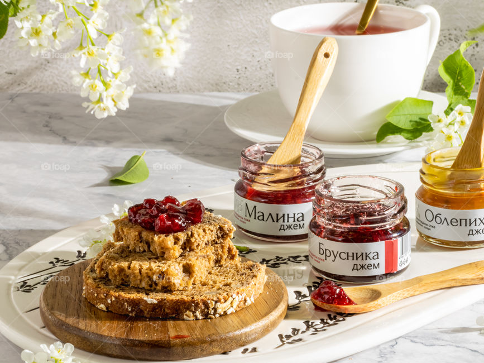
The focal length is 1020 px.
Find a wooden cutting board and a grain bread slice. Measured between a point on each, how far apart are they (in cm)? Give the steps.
Wooden cutting board: pixel (155, 331), depth ≈ 39.5 cm
Grain bread slice: pixel (182, 302), depth ≈ 40.4 cm
Difference across the image ≈ 1.4 cm
Depth difference = 40.4 − 39.5 = 0.9 cm
Distance = √(difference across the image² + depth difference²) = √(1.4² + 0.9²) = 1.7 cm
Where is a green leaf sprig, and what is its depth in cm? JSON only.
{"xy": [421, 109], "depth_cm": 59.3}
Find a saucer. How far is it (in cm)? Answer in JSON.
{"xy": [278, 121], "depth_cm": 63.7}
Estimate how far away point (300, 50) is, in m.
0.570
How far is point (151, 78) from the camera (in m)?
0.767
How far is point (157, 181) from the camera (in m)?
0.592
